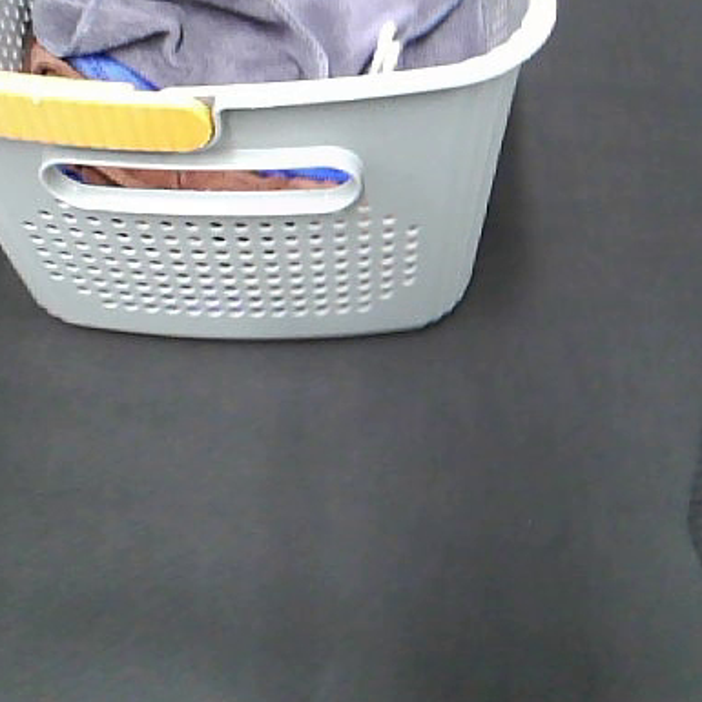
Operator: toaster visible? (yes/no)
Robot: No.
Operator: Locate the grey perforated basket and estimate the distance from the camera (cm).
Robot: (248, 245), 37.6 cm
